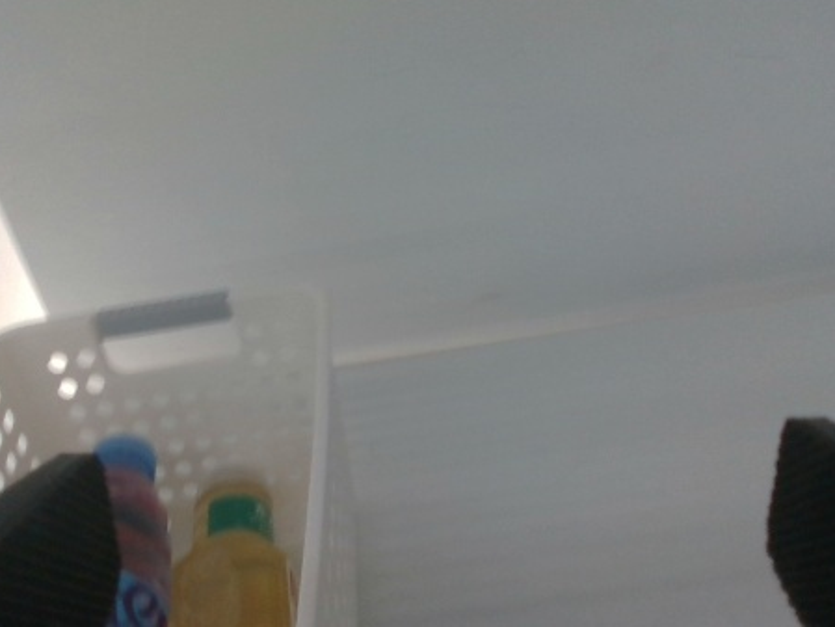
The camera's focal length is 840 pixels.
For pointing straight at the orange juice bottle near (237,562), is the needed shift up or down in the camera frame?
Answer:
down
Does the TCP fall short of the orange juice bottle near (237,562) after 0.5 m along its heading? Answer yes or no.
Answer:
no
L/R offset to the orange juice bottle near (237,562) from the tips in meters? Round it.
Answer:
left by 0.08 m
